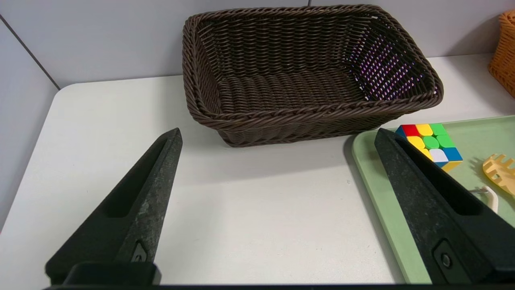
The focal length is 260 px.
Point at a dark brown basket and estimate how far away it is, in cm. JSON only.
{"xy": [303, 73], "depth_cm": 43.8}
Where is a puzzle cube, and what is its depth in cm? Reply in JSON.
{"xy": [428, 137], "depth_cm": 31.0}
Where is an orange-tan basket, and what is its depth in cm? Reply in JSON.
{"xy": [501, 67], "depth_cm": 44.9}
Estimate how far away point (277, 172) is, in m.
0.34
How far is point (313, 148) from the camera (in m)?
0.36
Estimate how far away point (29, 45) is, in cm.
36.3
